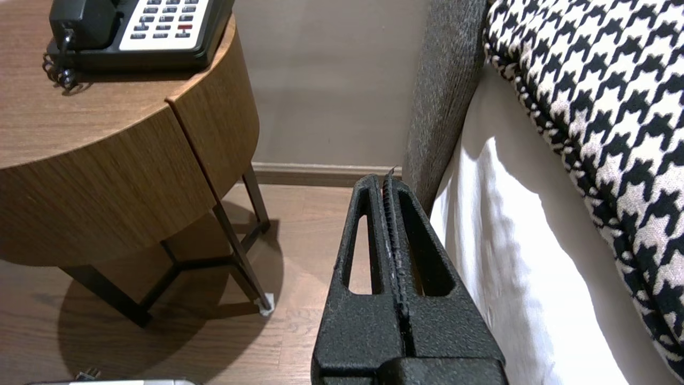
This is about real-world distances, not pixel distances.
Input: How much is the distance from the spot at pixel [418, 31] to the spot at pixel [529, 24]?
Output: 392 mm
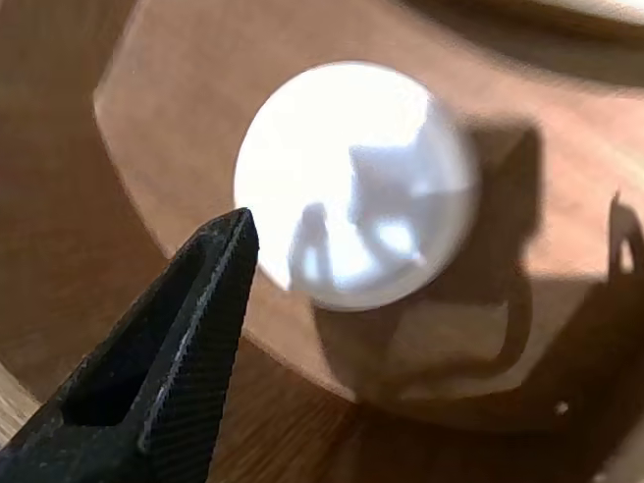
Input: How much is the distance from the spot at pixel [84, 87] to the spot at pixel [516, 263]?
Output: 202 mm
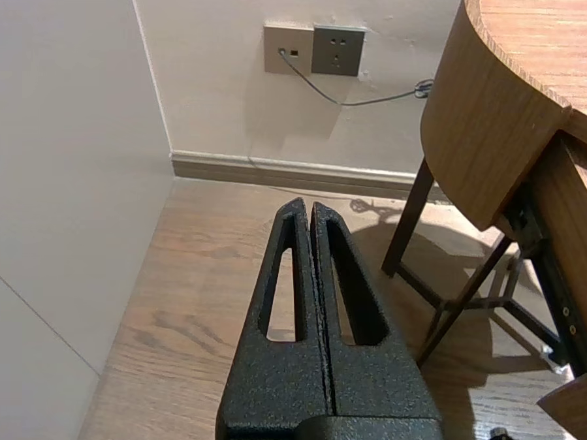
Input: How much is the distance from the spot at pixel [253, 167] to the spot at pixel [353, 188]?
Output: 268 mm
